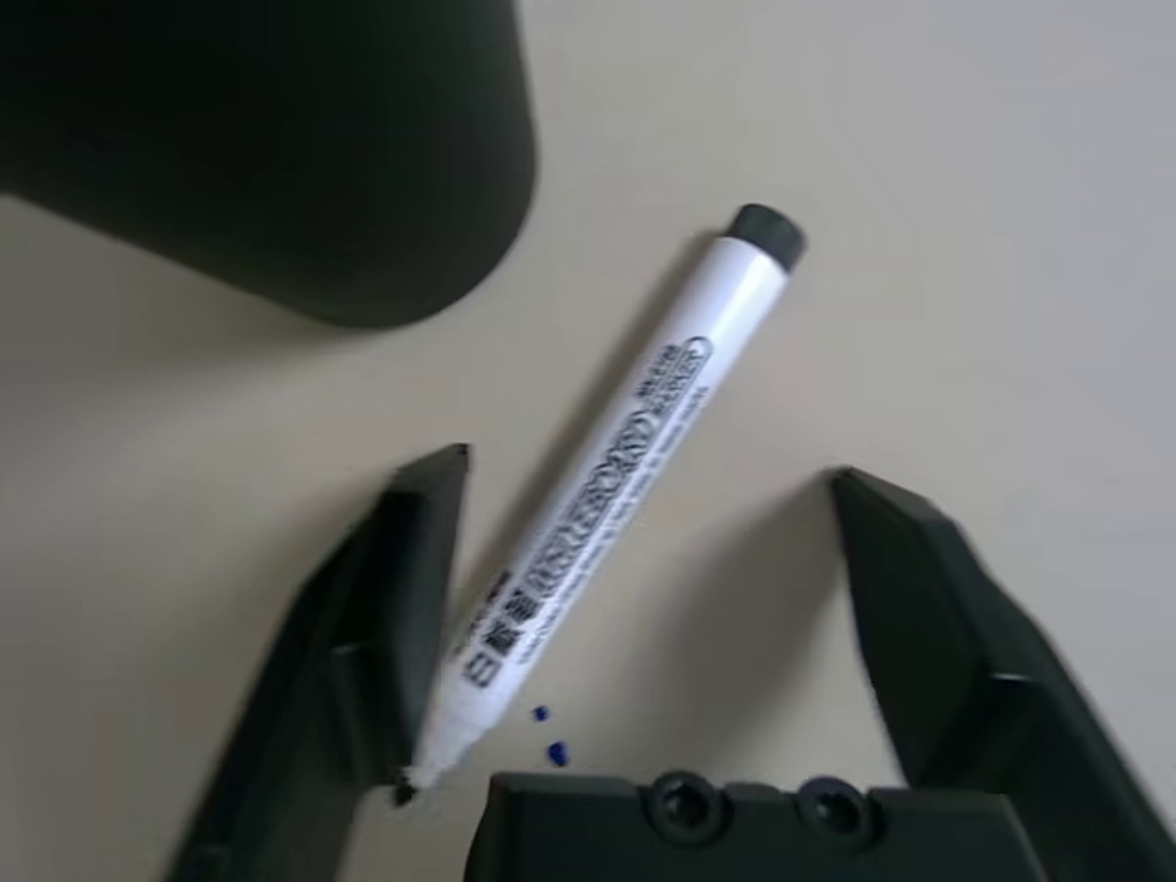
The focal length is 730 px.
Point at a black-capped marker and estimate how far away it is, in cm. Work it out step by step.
Pixel: (596, 476)
Endpoints: (404, 785), (780, 216)
Size in pixels = √((780 − 404)² + (785 − 216)²) = 682 px
True size ≈ 12.1 cm
Distance = focal length × true size / size in pixels = 730 × 12.1 / 682 = 13.0 cm
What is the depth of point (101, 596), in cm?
14.2
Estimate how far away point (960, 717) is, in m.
0.081
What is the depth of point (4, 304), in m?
0.148
